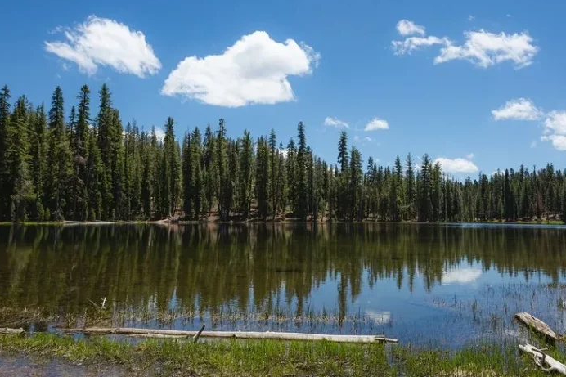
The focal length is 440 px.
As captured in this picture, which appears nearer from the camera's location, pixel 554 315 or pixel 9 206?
pixel 554 315

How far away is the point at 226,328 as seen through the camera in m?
17.7

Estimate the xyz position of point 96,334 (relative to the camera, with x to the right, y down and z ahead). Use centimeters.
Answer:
(-644, 508, 1649)

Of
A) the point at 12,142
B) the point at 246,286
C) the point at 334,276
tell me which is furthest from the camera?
the point at 12,142

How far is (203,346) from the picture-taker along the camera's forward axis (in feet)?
46.4

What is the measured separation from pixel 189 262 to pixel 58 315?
1699cm

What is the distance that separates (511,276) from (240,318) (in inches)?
887

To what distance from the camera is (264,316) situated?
65.0ft

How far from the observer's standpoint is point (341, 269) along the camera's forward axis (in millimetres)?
34529

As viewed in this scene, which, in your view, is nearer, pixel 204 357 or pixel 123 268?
pixel 204 357

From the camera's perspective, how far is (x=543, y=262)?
39581mm

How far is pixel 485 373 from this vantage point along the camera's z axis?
11.8 meters

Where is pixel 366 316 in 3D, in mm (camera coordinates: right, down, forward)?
(3857, 5801, 20209)

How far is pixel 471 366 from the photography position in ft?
40.1

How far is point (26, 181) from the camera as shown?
8103 cm

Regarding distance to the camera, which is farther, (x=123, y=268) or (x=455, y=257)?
(x=455, y=257)

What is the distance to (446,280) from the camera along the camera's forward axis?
99.8 ft

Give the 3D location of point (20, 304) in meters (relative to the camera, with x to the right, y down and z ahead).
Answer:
(-11.88, 5.24, 21.78)

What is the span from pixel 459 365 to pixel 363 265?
81.7 feet

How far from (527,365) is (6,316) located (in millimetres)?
19622

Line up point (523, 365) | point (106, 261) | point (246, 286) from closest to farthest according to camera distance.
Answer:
point (523, 365)
point (246, 286)
point (106, 261)

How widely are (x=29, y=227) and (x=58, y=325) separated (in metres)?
65.1

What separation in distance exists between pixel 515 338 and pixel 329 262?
22.4 meters
